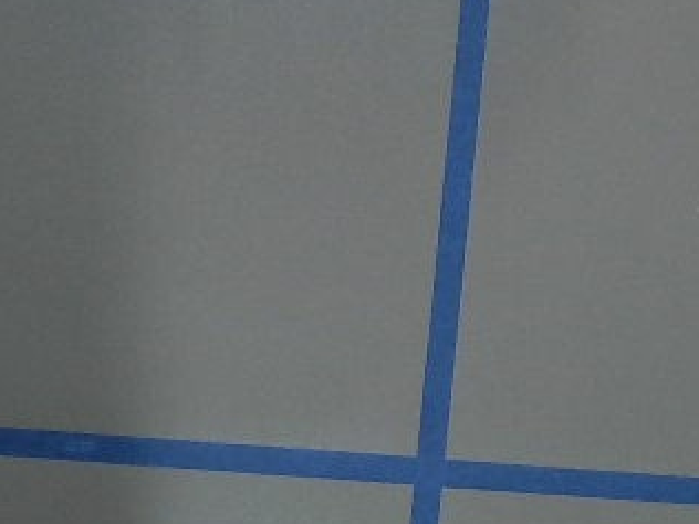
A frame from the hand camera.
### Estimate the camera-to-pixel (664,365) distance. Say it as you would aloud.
thirty-seven centimetres

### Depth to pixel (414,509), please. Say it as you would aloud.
thirty-six centimetres

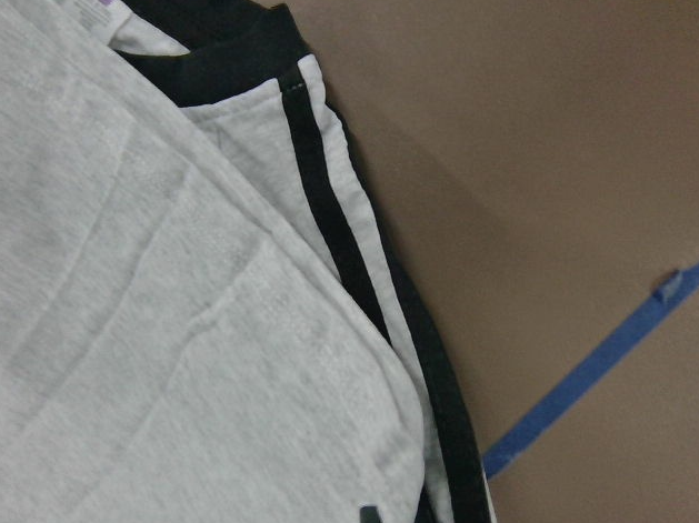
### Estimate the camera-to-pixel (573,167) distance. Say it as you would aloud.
nineteen centimetres

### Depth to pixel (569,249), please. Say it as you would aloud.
twenty centimetres

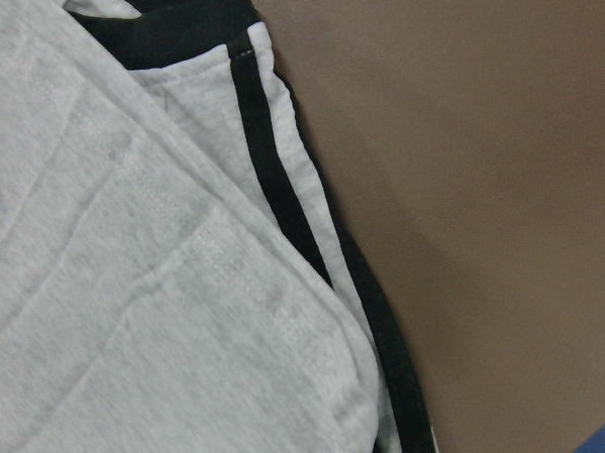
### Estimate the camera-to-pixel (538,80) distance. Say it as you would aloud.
seventeen centimetres

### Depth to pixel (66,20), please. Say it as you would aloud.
twenty centimetres

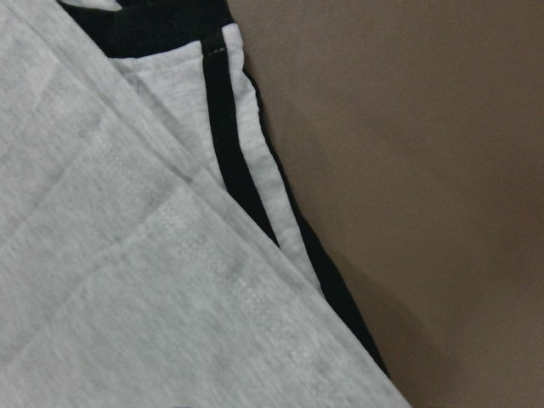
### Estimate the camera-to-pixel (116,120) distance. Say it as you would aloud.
seventeen centimetres

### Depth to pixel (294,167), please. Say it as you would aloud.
sixteen centimetres

